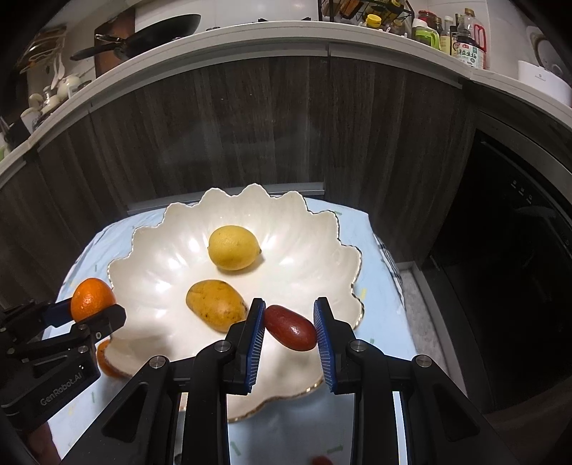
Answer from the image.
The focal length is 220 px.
Question: what is distance of the dark red oval fruit at (290, 327) to the camera
(Unit: mm)
Answer: 104 mm

Question: For the white scalloped bowl at (161, 250) and the yellow mango at (216, 305), which is farther from the camera?
Answer: the white scalloped bowl

Question: Give me the width of the yellow lemon at (234, 248), please. (Unit: mm)
Answer: 61 mm

